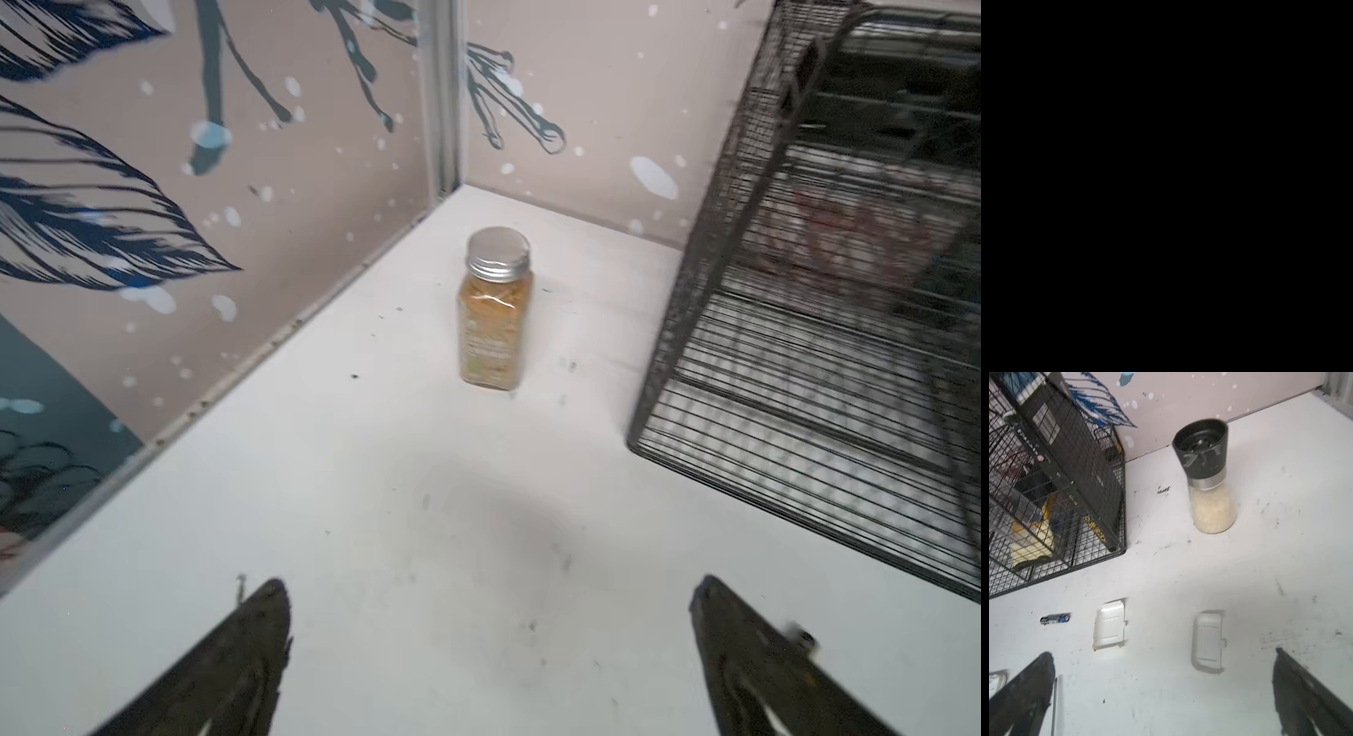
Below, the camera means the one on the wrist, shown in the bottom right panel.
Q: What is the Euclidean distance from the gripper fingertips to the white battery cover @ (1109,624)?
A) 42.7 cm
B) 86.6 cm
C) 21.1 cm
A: C)
